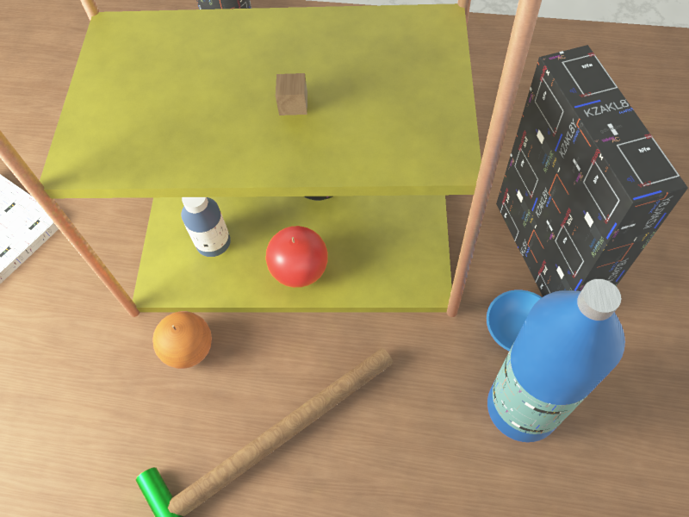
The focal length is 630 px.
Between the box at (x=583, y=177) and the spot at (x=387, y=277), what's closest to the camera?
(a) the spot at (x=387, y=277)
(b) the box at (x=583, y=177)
(b)
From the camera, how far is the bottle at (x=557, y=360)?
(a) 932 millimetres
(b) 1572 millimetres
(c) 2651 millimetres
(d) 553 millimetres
(d)
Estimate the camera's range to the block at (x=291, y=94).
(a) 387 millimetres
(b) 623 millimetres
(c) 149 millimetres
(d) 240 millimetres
(b)
